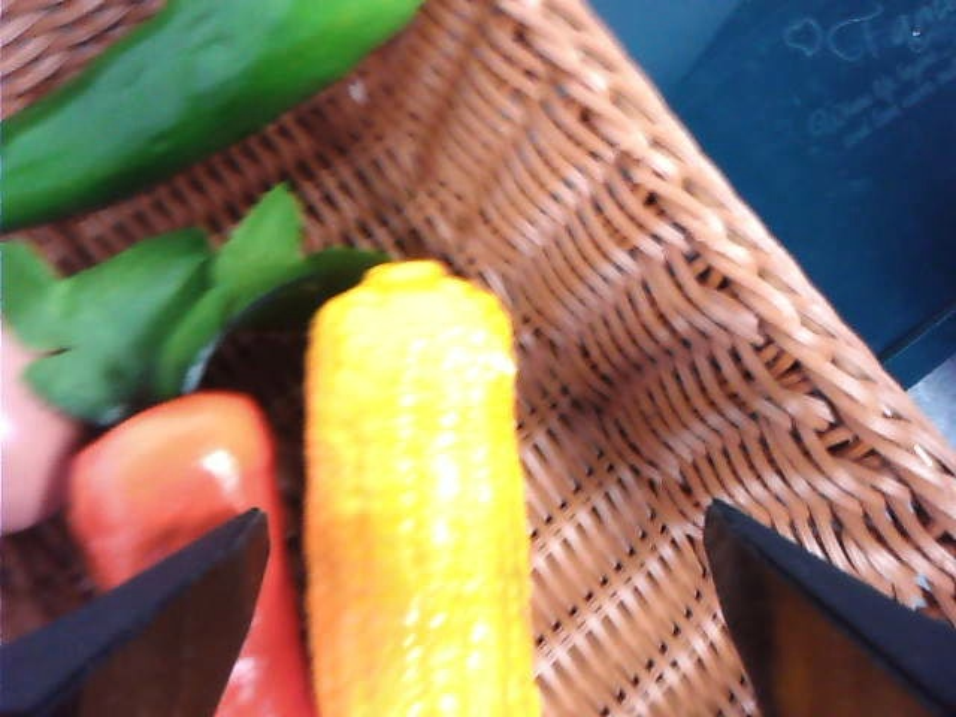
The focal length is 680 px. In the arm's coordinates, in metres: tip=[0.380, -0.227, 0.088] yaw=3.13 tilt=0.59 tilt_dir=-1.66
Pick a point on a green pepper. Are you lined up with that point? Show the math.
Green pepper: at (179, 90)
Going straight down, the gripper lands at: (492, 522)
Offset right in the picture ≈ -0.067 m
Offset up in the picture ≈ 0.093 m
Picture right, in the arm's axes = (cos(yaw), sin(yaw)) = (cos(3.13), sin(3.13)) = (-1.000, 0.012)
Picture up, in the arm's axes = (-sin(yaw), cos(yaw)) = (-0.012, -1.000)
Move = offset right × picture right + offset up × picture up = -0.067 × (-1.000, 0.012) + 0.093 × (-0.012, -1.000) = (0.066, -0.094) m
New position = tip + move = (0.380, -0.227) + (0.066, -0.094) = (0.446, -0.321) m
Length of the move = √(0.066² + (-0.094)²) = 0.115 m
Lined up (within 0.02 m)? 0.115 ≥ 0.02, so no
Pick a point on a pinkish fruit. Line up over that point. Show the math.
Pinkish fruit: at (23, 465)
Going straight down, the gripper lands at: (492, 522)
Offset right in the picture ≈ -0.095 m
Offset up in the picture ≈ 0.012 m
Picture right, in the arm's axes = (cos(yaw), sin(yaw)) = (cos(3.13), sin(3.13)) = (-1.000, 0.012)
Picture up, in the arm's axes = (-sin(yaw), cos(yaw)) = (-0.012, -1.000)
Move = offset right × picture right + offset up × picture up = -0.095 × (-1.000, 0.012) + 0.012 × (-0.012, -1.000) = (0.095, -0.013) m
New position = tip + move = (0.380, -0.227) + (0.095, -0.013) = (0.475, -0.240) m
Length of the move = √(0.095² + (-0.013)²) = 0.096 m
Already lined up (within 0.02 m)? 0.096 ≥ 0.02, so no
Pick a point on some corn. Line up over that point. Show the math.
Corn: at (417, 508)
Going straight down, the gripper lands at: (492, 522)
Offset right in the picture ≈ -0.014 m
Offset up in the picture ≈ 0.003 m
Picture right, in the arm's axes = (cos(yaw), sin(yaw)) = (cos(3.13), sin(3.13)) = (-1.000, 0.012)
Picture up, in the arm's axes = (-sin(yaw), cos(yaw)) = (-0.012, -1.000)
Move = offset right × picture right + offset up × picture up = -0.014 × (-1.000, 0.012) + 0.003 × (-0.012, -1.000) = (0.014, -0.003) m
New position = tip + move = (0.380, -0.227) + (0.014, -0.003) = (0.394, -0.230) m
Length of the move = √(0.014² + (-0.003)²) = 0.014 m
Already lined up (within 0.02 m)? 0.014 < 0.02, so yes
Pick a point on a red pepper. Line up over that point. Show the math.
Red pepper: at (194, 508)
Going straight down, the gripper lands at: (492, 522)
Offset right in the picture ≈ -0.057 m
Offset up in the picture ≈ 0.003 m
Picture right, in the arm's axes = (cos(yaw), sin(yaw)) = (cos(3.13), sin(3.13)) = (-1.000, 0.012)
Picture up, in the arm's axes = (-sin(yaw), cos(yaw)) = (-0.012, -1.000)
Move = offset right × picture right + offset up × picture up = -0.057 × (-1.000, 0.012) + 0.003 × (-0.012, -1.000) = (0.057, -0.004) m
New position = tip + move = (0.380, -0.227) + (0.057, -0.004) = (0.437, -0.231) m
Length of the move = √(0.057² + (-0.004)²) = 0.057 m
Already lined up (within 0.02 m)? 0.057 ≥ 0.02, so no
